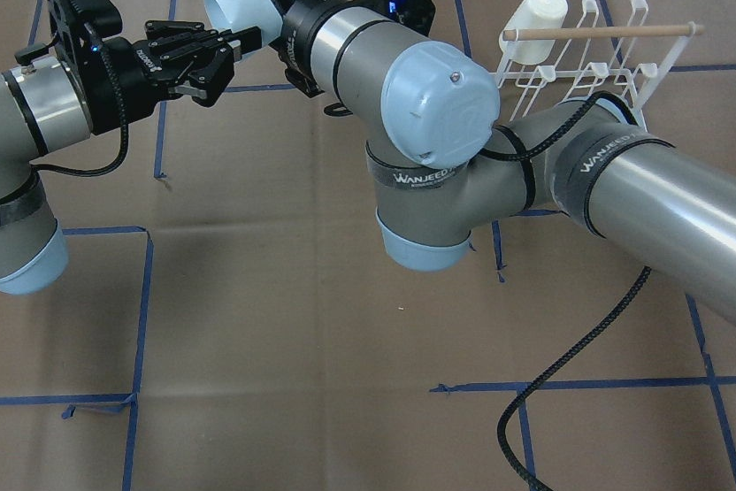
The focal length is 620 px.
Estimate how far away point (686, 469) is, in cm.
73.0
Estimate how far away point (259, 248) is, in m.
0.87
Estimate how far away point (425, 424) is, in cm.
76.5
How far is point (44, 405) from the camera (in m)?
0.80
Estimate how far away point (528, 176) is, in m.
0.49
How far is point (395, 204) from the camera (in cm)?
48.1
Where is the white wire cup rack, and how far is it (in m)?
(640, 44), 0.983 m
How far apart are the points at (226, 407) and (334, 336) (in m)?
0.17
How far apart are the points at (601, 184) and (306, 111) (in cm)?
58.9
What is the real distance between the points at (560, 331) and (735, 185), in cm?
48.0
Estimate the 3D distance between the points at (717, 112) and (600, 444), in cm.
53.5
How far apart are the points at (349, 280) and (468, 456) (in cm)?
26.4
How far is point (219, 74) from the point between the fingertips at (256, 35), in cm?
8.2
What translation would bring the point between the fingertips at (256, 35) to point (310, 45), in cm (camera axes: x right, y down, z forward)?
5.3, 4.0, -9.9
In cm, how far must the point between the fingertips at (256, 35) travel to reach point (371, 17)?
17.3
